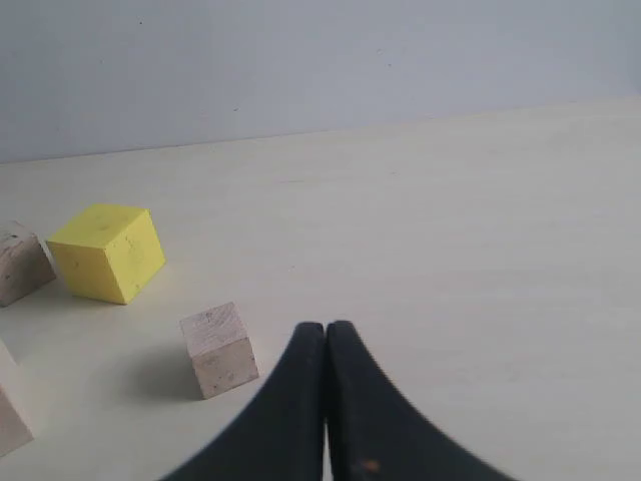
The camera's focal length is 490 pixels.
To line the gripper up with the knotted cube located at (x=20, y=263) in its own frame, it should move 10 inches left and 4 inches down.
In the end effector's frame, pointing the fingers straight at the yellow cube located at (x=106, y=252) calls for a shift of 7 inches left and 3 inches down.
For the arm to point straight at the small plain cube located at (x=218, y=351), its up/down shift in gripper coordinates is 5 inches down.
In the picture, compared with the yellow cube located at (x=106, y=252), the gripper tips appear lower.
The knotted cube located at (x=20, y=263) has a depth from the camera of 17 inches.
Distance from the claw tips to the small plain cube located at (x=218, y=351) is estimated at 8 inches.
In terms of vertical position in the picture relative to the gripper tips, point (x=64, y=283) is further up.
